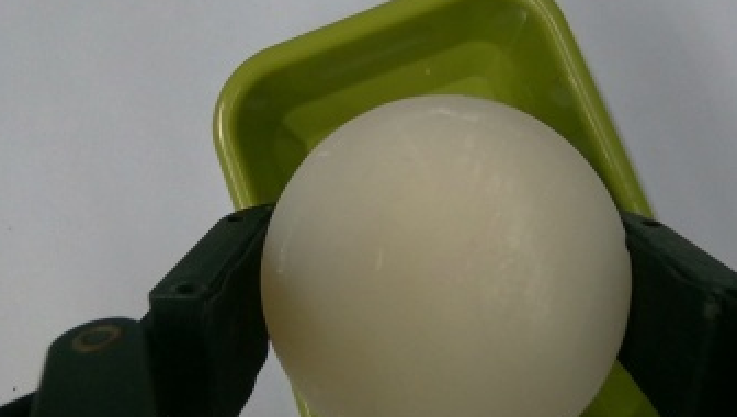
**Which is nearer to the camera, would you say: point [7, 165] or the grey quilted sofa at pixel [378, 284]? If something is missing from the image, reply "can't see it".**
can't see it

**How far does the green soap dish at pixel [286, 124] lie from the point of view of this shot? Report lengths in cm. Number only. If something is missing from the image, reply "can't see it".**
14

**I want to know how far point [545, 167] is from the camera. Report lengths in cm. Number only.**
7

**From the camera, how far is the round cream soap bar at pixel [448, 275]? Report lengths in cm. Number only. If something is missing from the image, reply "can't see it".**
7

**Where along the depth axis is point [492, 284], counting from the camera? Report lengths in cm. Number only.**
7

